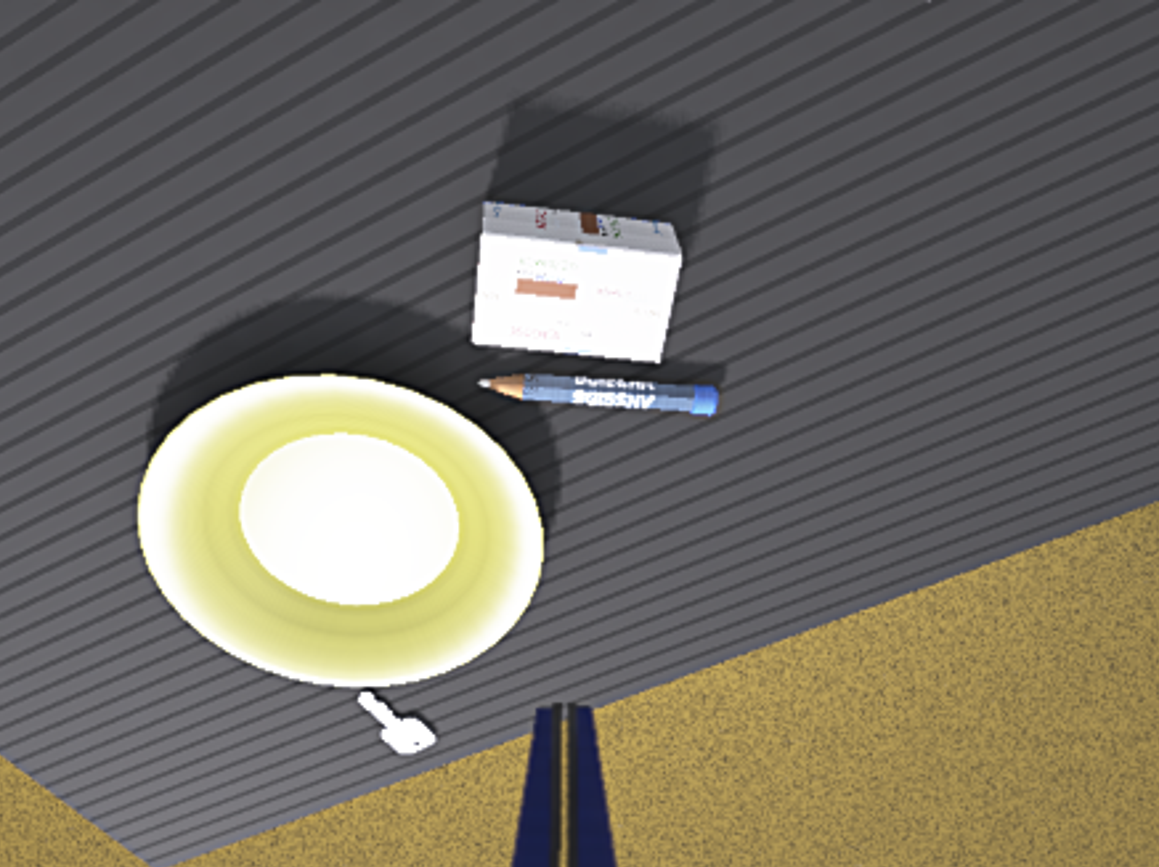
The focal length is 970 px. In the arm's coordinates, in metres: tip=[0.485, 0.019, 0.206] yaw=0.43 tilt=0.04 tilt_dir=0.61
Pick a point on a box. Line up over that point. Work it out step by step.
Box: at (574, 282)
Where the gripper would land: (540, 246)
Gap right in the picture ≈ 0.010 m
Gap up in the picture ≈ -0.011 m
Picture right, in the arm's axes = (cos(yaw), sin(yaw)) = (cos(0.43), sin(0.43)) = (0.909, 0.417)
Picture up, in the arm's axes = (-sin(yaw), cos(yaw)) = (-0.417, 0.909)
Move = gap right × picture right + gap up × picture up = 0.010 × (0.909, 0.417) + (-0.011) × (-0.417, 0.909) = (0.014, -0.006) m
New position = tip + move = (0.485, 0.019) + (0.014, -0.006) = (0.499, 0.013) m
Length of the move = √(0.014² + (-0.006)²) = 0.015 m
Lined up already (within 0.02 m)? 0.015 < 0.02, so yes
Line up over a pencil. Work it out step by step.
Pencil: at (608, 393)
Where the gripper would land: (540, 246)
Gap right in the picture ≈ 0.024 m
Gap up in the picture ≈ -0.063 m
Picture right, in the arm's axes = (cos(yaw), sin(yaw)) = (cos(0.43), sin(0.43)) = (0.909, 0.417)
Picture up, in the arm's axes = (-sin(yaw), cos(yaw)) = (-0.417, 0.909)
Move = gap right × picture right + gap up × picture up = 0.024 × (0.909, 0.417) + (-0.063) × (-0.417, 0.909) = (0.048, -0.047) m
New position = tip + move = (0.485, 0.019) + (0.048, -0.047) = (0.533, -0.028) m
Length of the move = √(0.048² + (-0.047)²) = 0.067 m
Lined up already (within 0.02 m)? 0.067 ≥ 0.02, so no
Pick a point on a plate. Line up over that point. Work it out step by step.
Plate: at (340, 531)
Where the gripper would land: (540, 246)
Gap right in the picture ≈ -0.082 m
Gap up in the picture ≈ -0.128 m
Picture right, in the arm's axes = (cos(yaw), sin(yaw)) = (cos(0.43), sin(0.43)) = (0.909, 0.417)
Picture up, in the arm's axes = (-sin(yaw), cos(yaw)) = (-0.417, 0.909)
Move = gap right × picture right + gap up × picture up = -0.082 × (0.909, 0.417) + (-0.128) × (-0.417, 0.909) = (-0.021, -0.151) m
New position = tip + move = (0.485, 0.019) + (-0.021, -0.151) = (0.464, -0.132) m
Length of the move = √((-0.021)² + (-0.151)²) = 0.152 m
Lined up already (within 0.02 m)? 0.152 ≥ 0.02, so no
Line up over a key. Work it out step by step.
Key: at (399, 727)
Where the gripper would land: (540, 246)
Gap right in the picture ≈ -0.069 m
Gap up in the picture ≈ -0.247 m
Picture right, in the arm's axes = (cos(yaw), sin(yaw)) = (cos(0.43), sin(0.43)) = (0.909, 0.417)
Picture up, in the arm's axes = (-sin(yaw), cos(yaw)) = (-0.417, 0.909)
Move = gap right × picture right + gap up × picture up = -0.069 × (0.909, 0.417) + (-0.247) × (-0.417, 0.909) = (0.040, -0.253) m
New position = tip + move = (0.485, 0.019) + (0.040, -0.253) = (0.525, -0.234) m
Length of the move = √(0.040² + (-0.253)²) = 0.256 m
Lined up already (within 0.02 m)? 0.256 ≥ 0.02, so no
